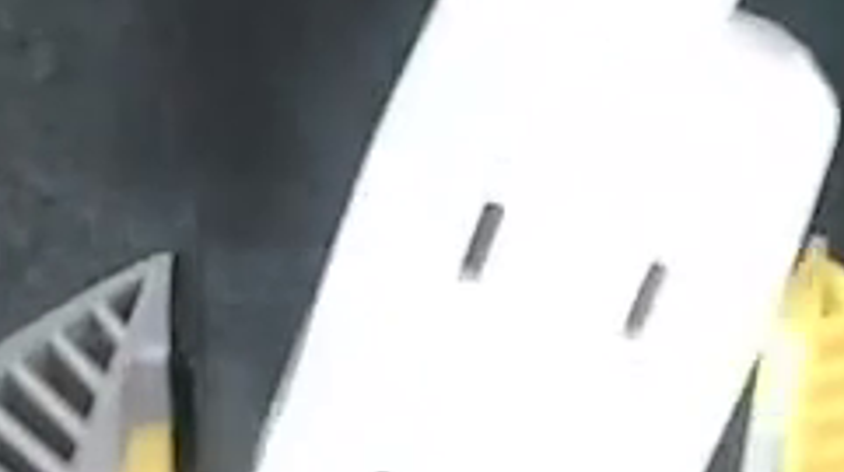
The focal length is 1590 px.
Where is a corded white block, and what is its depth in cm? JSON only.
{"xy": [600, 152], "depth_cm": 10.7}
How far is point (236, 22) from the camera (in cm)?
12.6
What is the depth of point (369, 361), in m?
0.112
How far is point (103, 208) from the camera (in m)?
0.132
